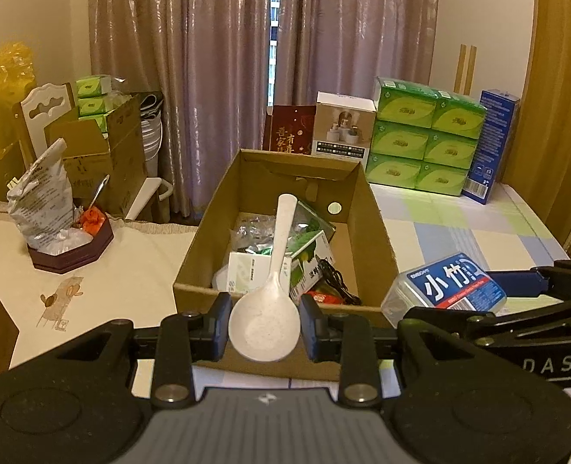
(1) So is the surface at (472, 30) further from the camera than 40 centimeters, would you say?
Solution: yes
(2) What's the depth to the white box located at (343, 129)? Use centimeters.
Solution: 67.0
(3) How distant is the open cardboard box located at (377, 228) from the surface at (114, 103)? Use centimeters.
Solution: 122.4
(4) Let me know the depth of the crumpled bag located at (53, 224). Use centimeters.
Solution: 81.8
(5) Of the surface at (39, 391) and the surface at (266, 344), which has the smaller depth?
Solution: surface at (39, 391)
(6) At which pixel can you see the white plastic spoon, and how far away, in centimeters?
Solution: (269, 315), 14.2 centimeters
